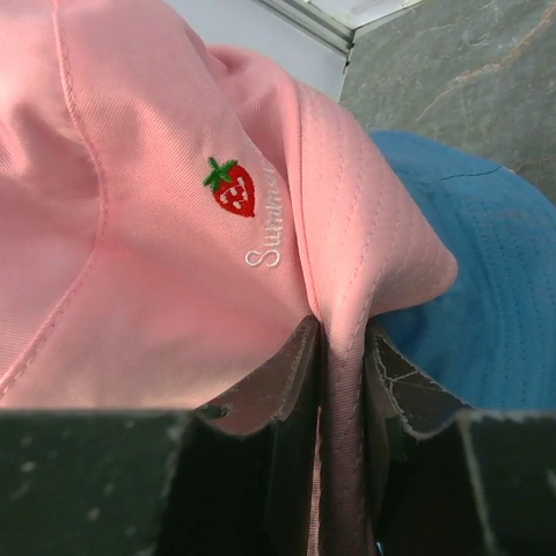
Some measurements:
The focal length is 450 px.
To center the gripper on the pink hat near (178,203), go left or right?
A: right B: left
Answer:
B
i need the depth for the pink hat near (178,203)
A: 8.0 cm B: 46.5 cm C: 14.4 cm D: 25.8 cm
Answer:
C
The blue hat near (503,341) closer than 10 cm to the fingertips?
A: No B: Yes
Answer:
B
